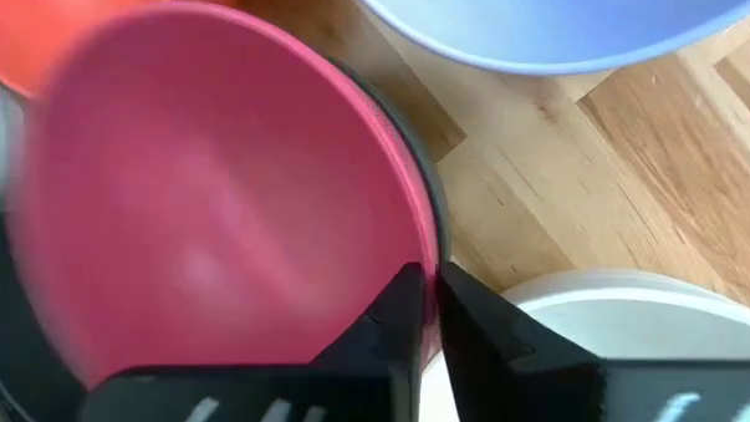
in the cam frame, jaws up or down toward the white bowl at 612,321 down
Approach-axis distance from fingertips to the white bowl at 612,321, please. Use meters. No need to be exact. 0.04 metres
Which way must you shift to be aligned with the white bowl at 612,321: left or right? right
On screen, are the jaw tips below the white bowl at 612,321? no
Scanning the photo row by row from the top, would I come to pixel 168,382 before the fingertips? no
